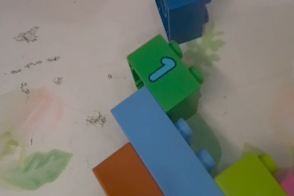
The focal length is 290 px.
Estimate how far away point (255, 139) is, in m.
0.15
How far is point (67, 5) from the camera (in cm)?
18.3
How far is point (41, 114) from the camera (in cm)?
16.5
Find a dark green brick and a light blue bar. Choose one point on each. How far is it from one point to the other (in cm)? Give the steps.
Dark green brick: at (164, 74), depth ≈ 13.0 cm
Light blue bar: at (190, 190), depth ≈ 11.4 cm
Difference in the image plane ≈ 4.5 cm
Depth difference = 13.0 - 11.4 = 1.6 cm
Distance = sqrt(difference in the image plane^2 + depth difference^2) = sqrt(4.5^2 + 1.6^2) = 4.8 cm
